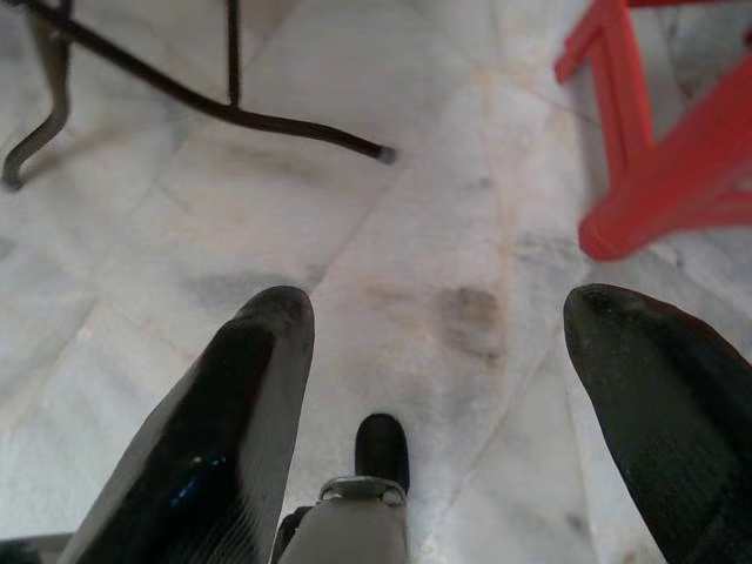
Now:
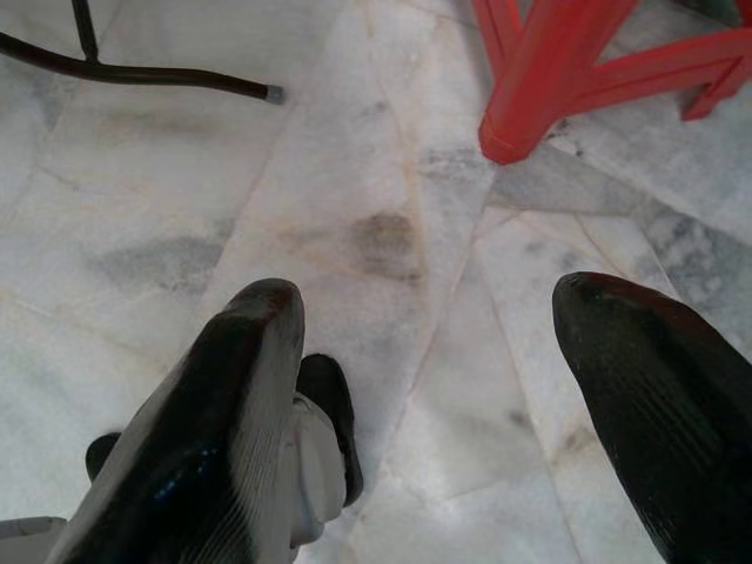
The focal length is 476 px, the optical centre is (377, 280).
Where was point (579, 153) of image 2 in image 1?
[680, 263]
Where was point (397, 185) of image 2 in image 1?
[490, 262]
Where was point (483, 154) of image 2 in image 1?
[580, 247]
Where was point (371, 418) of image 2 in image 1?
[426, 490]
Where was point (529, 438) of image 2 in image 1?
[585, 546]
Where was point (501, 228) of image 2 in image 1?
hidden
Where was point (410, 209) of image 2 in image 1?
[499, 289]
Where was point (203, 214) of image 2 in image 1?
[298, 256]
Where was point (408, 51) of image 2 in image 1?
[520, 133]
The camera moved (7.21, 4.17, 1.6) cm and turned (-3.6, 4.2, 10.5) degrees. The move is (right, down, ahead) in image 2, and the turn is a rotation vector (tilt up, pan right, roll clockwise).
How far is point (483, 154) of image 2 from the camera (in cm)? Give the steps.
In image 1: (580, 247)
Lens distortion: small
With the camera's turn undone = (580, 247) rotated by (3.6, -4.2, -10.5) degrees = (530, 186)
Shift in x = 530 - 483 = 47 px
Pixels from centre = 530 - 377 = 153 px
Depth = (focal length · move right - pixels from centre · move ahead) / shift = (476 · 7.21 - 153 · 1.6) / 47 = (3431.96 - 244.8) / 47 = 3187.16 / 47 = 67.8 cm
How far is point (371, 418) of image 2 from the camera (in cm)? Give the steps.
In image 1: (426, 490)
Lens distortion: small
With the camera's turn undone = (426, 490) rotated by (3.6, -4.2, -10.5) degrees = (424, 445)
Shift in x = 424 - 371 = 53 px
Pixels from centre = 424 - 377 = 47 px
Depth = (focal length · move right - pixels from centre · move ahead) / shift = (476 · 7.21 - 47 · 1.6) / 53 = (3431.96 - 75.2) / 53 = 3356.76 / 53 = 63.3 cm
